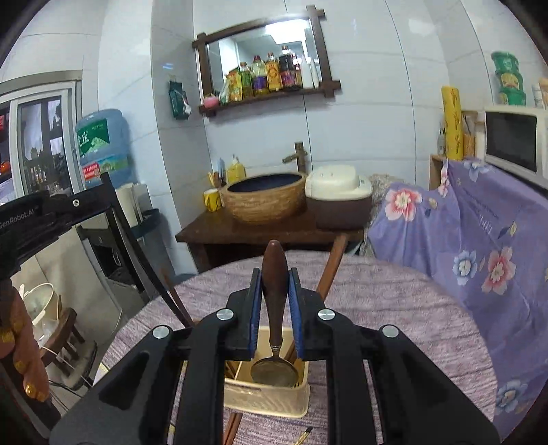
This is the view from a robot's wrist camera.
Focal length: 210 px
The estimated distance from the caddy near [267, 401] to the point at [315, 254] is 45.1 centimetres.
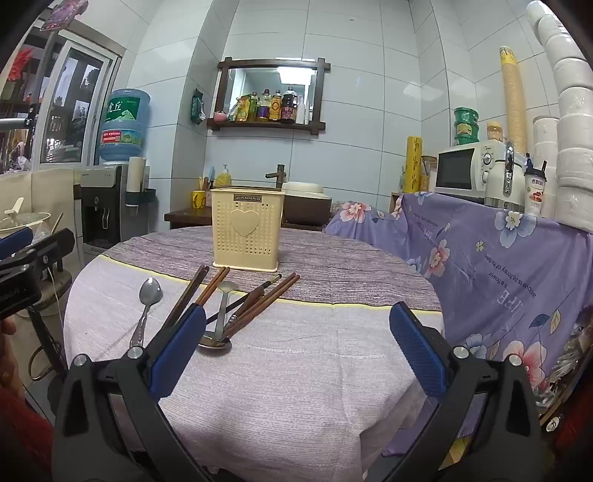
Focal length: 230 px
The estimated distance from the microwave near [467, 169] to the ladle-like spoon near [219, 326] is 106.6 centimetres.
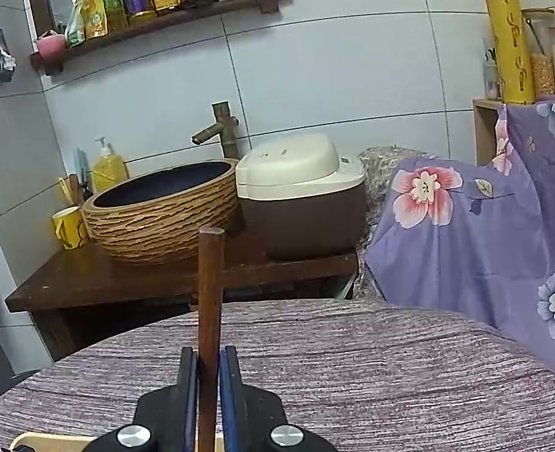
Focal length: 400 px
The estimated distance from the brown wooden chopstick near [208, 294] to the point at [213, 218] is 69.5 centimetres.
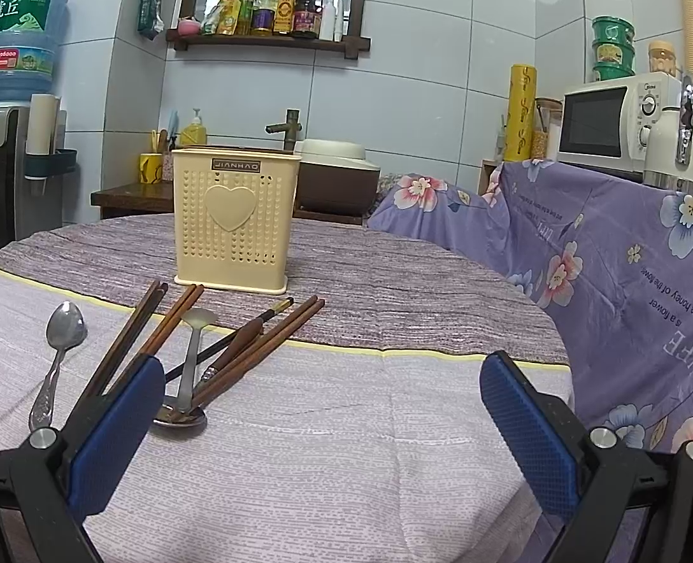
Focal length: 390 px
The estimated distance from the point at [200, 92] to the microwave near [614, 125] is 140.0 centimetres.
